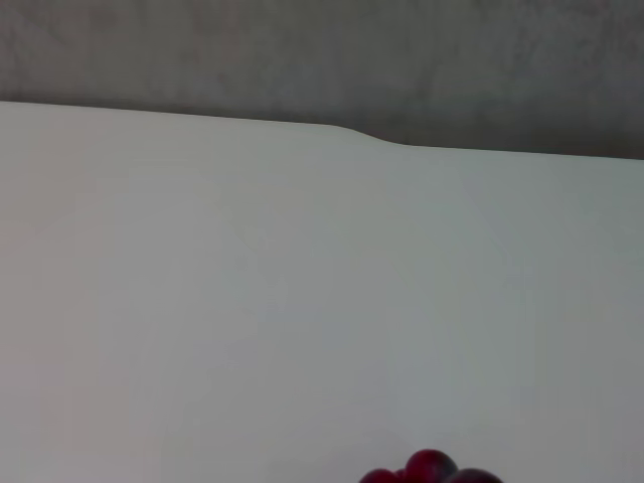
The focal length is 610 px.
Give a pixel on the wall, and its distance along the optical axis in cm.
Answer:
(323, 51), 44.7 cm

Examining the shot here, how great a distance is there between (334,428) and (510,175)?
0.832 ft

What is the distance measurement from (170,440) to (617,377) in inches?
8.34

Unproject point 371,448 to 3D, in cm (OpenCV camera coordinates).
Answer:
(2.3, 8.5, 25.7)

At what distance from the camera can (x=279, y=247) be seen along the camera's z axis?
13.89 inches

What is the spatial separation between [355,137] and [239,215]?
0.132 meters

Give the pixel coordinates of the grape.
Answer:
(431,469)

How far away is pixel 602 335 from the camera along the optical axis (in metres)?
0.323

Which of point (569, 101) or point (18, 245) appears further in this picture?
point (569, 101)

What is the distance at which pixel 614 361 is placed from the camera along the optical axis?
30.9 cm

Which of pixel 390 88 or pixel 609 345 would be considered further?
pixel 390 88

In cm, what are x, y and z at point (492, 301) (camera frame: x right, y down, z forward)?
(9.6, 3.1, 33.5)

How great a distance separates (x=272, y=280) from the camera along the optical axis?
33.0cm

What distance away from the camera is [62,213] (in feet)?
1.173

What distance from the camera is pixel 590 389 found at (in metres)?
0.293

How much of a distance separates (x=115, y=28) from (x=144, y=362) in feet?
0.854

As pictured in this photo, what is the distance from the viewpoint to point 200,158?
41.9cm

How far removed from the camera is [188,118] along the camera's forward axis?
459 millimetres

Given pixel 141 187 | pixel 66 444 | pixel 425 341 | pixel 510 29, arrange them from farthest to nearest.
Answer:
pixel 510 29
pixel 141 187
pixel 425 341
pixel 66 444
